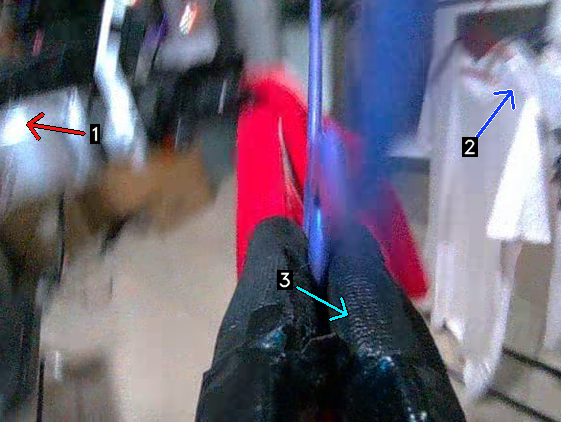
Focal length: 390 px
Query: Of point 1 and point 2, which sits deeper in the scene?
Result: point 2
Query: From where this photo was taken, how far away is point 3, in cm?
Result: ~6.2 cm
